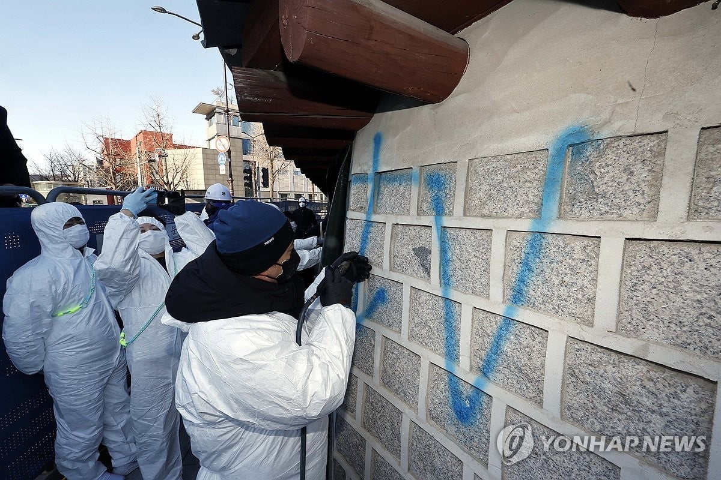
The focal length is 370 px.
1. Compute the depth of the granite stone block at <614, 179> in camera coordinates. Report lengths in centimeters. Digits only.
101.8
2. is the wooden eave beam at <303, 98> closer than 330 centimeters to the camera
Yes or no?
yes
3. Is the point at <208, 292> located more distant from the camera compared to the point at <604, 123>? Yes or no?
yes
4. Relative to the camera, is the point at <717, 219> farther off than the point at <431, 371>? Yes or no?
no
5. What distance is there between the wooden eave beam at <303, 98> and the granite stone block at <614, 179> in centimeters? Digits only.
124.4
